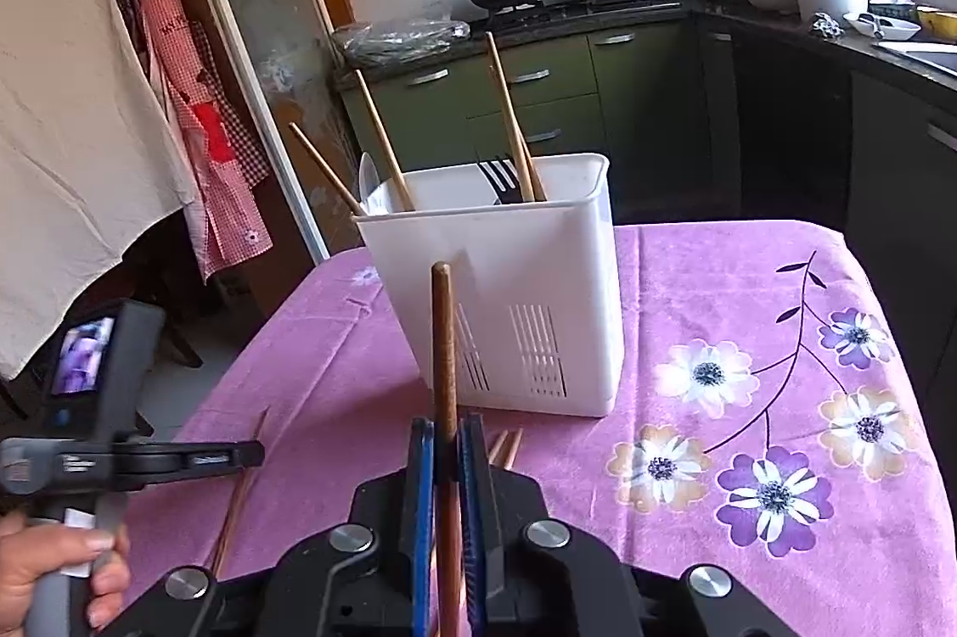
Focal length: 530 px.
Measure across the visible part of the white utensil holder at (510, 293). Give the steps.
Real size ≈ 16.4 cm
Opposite edges: (479, 164), (501, 409)
Size in pixels = √((501 - 479)² + (409 - 164)²) = 246 px
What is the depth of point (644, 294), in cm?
41.5
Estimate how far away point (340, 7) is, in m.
1.919
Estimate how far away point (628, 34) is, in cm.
149.9
